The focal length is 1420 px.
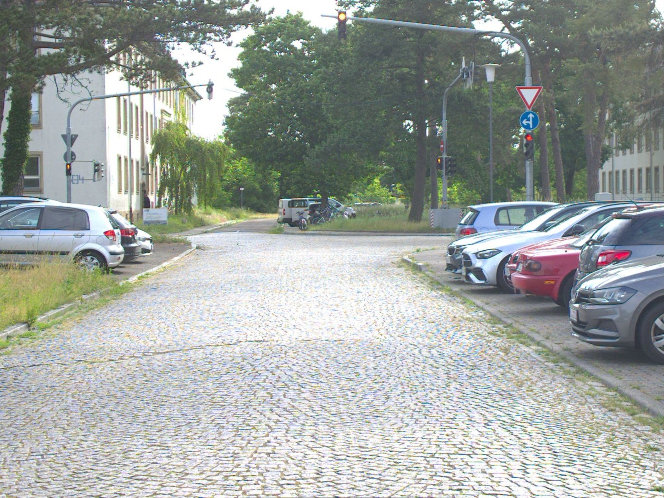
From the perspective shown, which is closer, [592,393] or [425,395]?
[425,395]

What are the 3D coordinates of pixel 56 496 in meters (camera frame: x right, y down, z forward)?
(-1.41, 1.26, 7.30)

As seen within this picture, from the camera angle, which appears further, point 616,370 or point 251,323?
point 251,323

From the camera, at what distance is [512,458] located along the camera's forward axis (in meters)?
8.36

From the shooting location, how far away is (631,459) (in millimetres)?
8621

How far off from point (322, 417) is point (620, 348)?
453 centimetres

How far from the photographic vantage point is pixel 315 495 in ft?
23.9

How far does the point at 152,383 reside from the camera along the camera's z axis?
465 inches

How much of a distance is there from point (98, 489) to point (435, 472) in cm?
185

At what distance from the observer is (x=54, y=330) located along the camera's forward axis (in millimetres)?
17735

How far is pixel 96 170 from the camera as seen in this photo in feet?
252

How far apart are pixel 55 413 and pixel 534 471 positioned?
12.7ft

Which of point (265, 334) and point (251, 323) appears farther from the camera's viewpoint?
point (251, 323)

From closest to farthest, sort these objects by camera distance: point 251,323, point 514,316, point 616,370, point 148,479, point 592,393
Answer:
1. point 148,479
2. point 592,393
3. point 616,370
4. point 251,323
5. point 514,316

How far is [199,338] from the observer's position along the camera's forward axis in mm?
15777

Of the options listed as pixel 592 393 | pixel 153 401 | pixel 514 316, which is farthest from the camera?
pixel 514 316

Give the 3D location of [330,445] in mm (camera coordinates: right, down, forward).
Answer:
(-9, 1198, 8715)

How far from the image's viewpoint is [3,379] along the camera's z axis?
12.5m

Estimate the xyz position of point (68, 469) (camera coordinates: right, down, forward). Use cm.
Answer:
(-152, 126, 820)

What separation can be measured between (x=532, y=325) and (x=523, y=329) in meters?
0.34

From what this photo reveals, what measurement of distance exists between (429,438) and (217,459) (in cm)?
154

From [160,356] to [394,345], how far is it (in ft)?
8.42

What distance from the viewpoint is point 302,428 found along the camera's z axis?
30.7 feet
